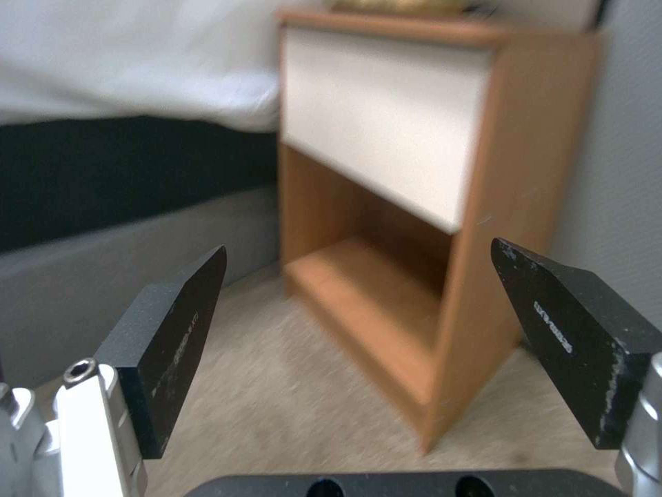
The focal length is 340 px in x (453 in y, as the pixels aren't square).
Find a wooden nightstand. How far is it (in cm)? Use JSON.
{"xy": [414, 228], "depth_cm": 83.0}
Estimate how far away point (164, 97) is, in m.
0.512
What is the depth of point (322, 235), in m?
0.775
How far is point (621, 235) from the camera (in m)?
0.524
